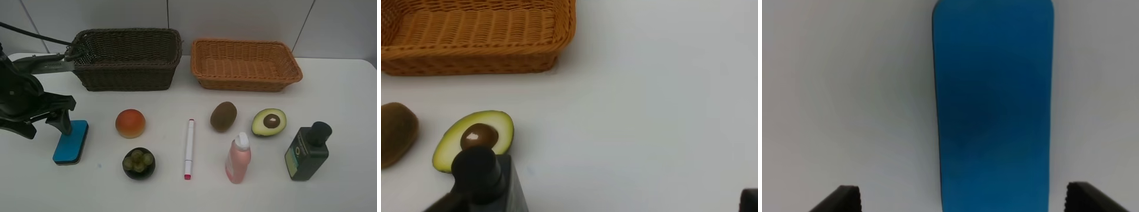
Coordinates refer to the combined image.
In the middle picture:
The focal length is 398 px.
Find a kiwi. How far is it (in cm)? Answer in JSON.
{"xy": [394, 134], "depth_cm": 45.4}
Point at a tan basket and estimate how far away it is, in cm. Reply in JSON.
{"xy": [474, 22], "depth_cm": 62.8}
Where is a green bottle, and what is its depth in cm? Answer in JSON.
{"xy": [495, 210], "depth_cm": 30.2}
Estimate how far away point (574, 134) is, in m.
0.478
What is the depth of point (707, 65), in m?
0.556
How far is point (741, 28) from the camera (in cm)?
61.4
